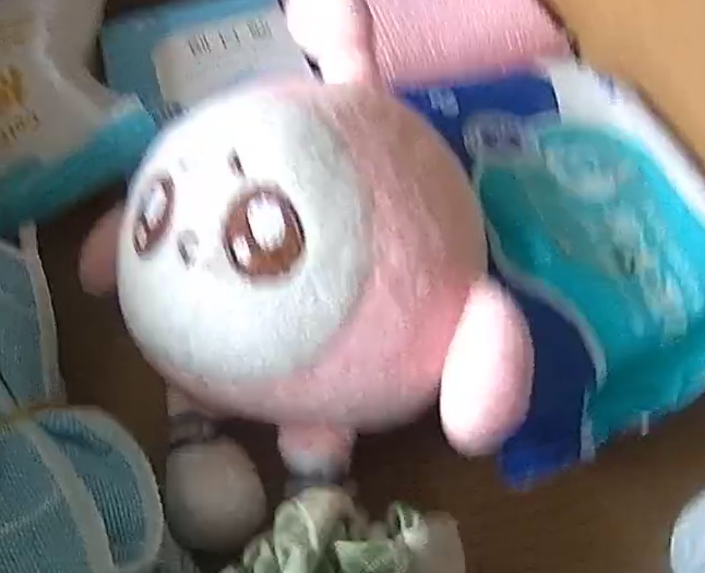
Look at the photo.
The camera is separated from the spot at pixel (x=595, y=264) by 8 inches.
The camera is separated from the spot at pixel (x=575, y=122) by 9 inches.
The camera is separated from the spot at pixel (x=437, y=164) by 7 inches.
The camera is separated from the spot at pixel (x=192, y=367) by 7 inches.
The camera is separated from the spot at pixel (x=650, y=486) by 8 inches.
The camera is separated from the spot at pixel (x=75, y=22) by 11 inches.
